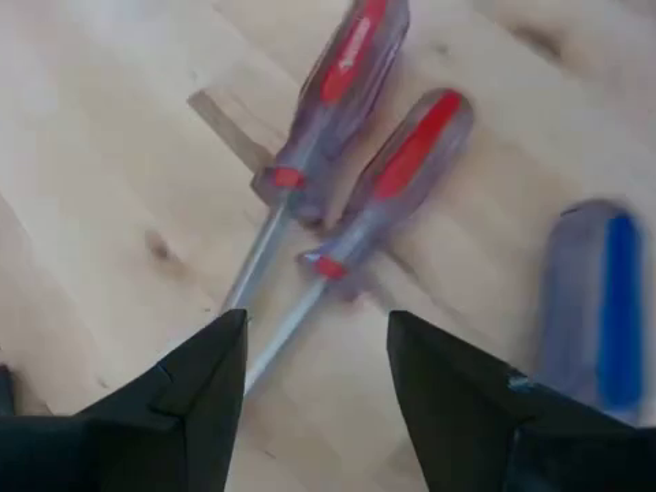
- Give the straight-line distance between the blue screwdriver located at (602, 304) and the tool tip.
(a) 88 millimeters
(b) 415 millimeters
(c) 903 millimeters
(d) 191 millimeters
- (a) 88 millimeters
